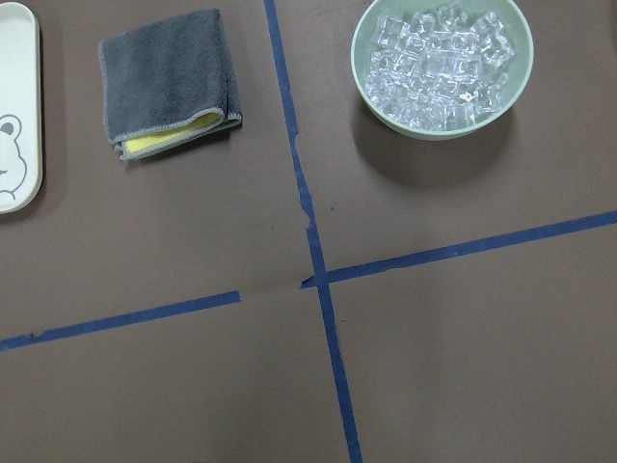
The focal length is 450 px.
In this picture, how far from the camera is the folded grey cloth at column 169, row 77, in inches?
About 16.2 inches.
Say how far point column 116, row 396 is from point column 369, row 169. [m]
roughly 0.293 meters
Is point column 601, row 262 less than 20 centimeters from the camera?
no
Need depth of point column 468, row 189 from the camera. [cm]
It's roughly 37.3 centimeters from the lens.
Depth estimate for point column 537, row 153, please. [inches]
That's 14.6 inches.
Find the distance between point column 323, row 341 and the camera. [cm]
Depth: 36.7 centimeters.
